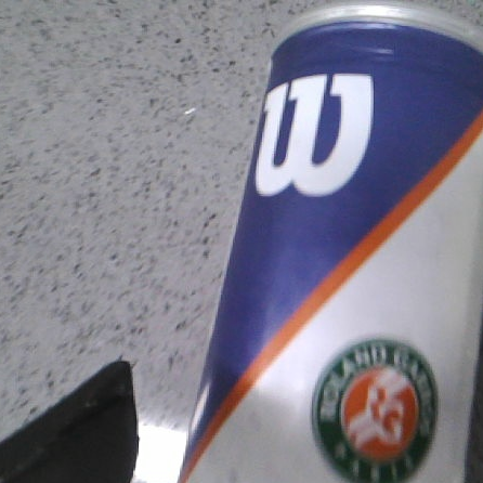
Using the gripper's own axes, the move from the fingertips to the can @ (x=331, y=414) is 0.1 inches to the right, 0.0 inches down and 0.2 inches back.
